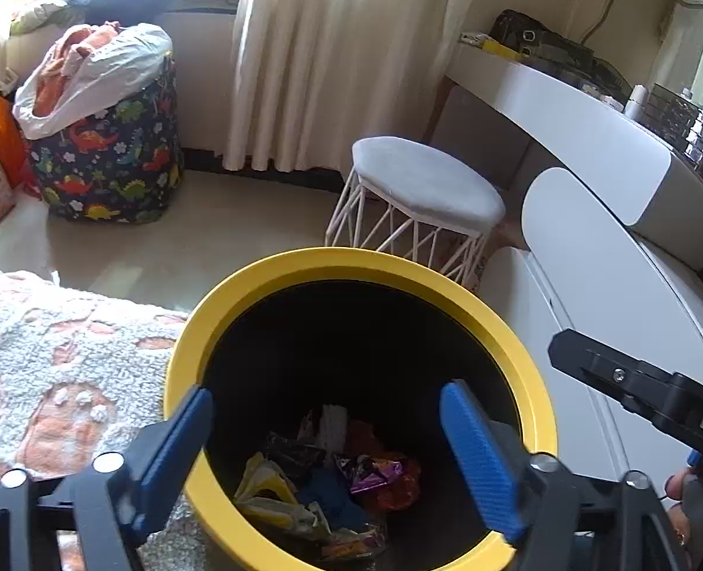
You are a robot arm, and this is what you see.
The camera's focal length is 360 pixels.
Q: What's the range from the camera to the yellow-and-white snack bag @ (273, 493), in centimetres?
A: 28.6
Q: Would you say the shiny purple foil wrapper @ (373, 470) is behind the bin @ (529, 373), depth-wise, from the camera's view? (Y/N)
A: Y.
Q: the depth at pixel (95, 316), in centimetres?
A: 22.1
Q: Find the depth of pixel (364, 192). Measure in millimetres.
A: 705
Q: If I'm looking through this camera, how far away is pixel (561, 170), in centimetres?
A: 56.4
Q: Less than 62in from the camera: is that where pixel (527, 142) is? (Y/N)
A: Y.
